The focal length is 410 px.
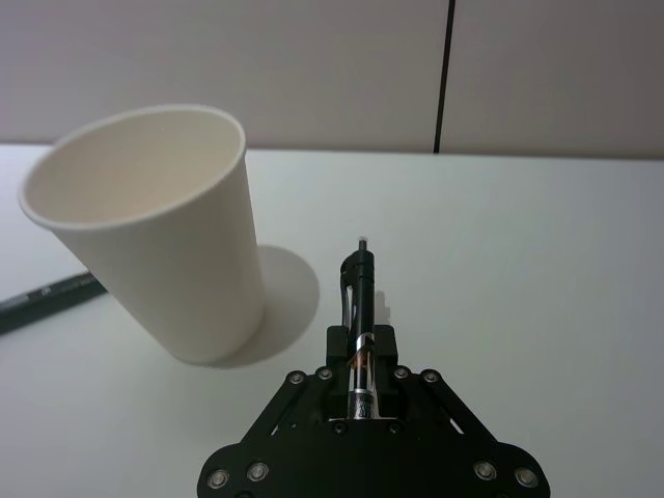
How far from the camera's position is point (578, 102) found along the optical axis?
30.5cm

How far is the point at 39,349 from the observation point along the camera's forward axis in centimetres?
23.9

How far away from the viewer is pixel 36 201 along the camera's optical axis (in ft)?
0.505

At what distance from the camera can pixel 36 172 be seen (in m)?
0.165

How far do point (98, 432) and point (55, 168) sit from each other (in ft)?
0.425

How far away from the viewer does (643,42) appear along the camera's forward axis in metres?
0.270

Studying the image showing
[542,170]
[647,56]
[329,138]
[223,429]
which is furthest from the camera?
[329,138]

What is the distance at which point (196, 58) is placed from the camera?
1.082 feet

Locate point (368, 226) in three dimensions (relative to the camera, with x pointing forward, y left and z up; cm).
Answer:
(29.4, -2.5, 1.6)

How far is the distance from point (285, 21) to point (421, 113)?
12.7 cm

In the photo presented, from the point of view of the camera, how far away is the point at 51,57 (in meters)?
0.350

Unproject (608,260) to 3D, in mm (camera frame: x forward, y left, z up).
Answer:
(259, -176, -8)

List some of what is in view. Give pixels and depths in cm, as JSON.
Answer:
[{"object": "slim black pen", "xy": [358, 296], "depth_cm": 17.3}, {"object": "white paper cup", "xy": [167, 229], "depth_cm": 14.6}]

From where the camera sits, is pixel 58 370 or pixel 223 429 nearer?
pixel 223 429

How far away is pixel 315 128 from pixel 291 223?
0.344 feet

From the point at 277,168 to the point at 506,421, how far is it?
261 millimetres

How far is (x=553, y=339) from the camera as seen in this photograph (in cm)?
22.2

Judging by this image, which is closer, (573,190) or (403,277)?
(403,277)
